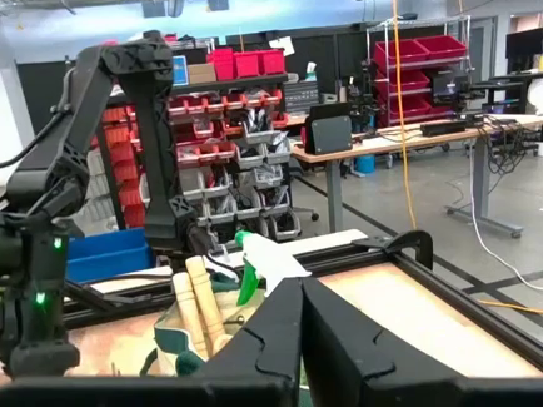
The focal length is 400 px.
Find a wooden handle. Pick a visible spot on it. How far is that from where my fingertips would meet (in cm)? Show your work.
Where the fingertips would meet: pixel (297, 292), depth ≈ 10.9 cm
Wooden handle: pixel (195, 263), depth ≈ 42.2 cm
Ahead = object depth - fingertip depth = 42.2 - 10.9 = 31.3 cm
Right of the fingertips ≈ -7.5 cm
Down from the fingertips ≈ 2.4 cm
Straight-line distance = sqrt(ahead^2 + right^2 + down^2) = sqrt(31.3^2 + (-7.5)^2 + 2.4^2) = 32.3 cm
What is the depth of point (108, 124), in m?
2.488
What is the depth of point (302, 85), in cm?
472.0
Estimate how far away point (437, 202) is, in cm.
362.6
